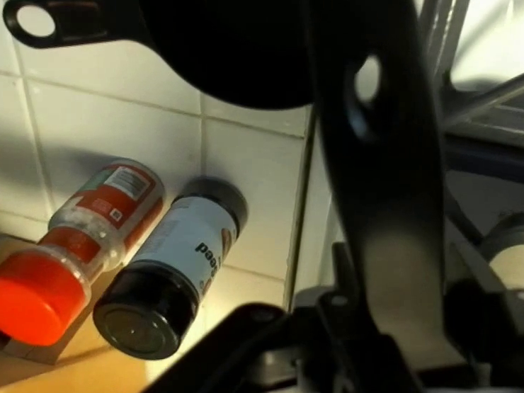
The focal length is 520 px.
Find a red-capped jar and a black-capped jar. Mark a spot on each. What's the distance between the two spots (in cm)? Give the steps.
Red-capped jar: pixel (69, 252), depth ≈ 26.4 cm
Black-capped jar: pixel (174, 266), depth ≈ 25.9 cm
Difference across the image ≈ 5.6 cm
Depth difference = 26.4 − 25.9 = 0.5 cm
Distance = √(difference across the image² + depth difference²) = √(5.6² + 0.5²) = 5.6 cm
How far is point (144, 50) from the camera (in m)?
0.279
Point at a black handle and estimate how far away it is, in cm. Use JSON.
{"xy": [378, 166], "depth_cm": 11.6}
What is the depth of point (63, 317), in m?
0.250
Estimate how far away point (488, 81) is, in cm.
26.5
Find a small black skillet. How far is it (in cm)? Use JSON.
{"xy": [231, 32], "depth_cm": 25.2}
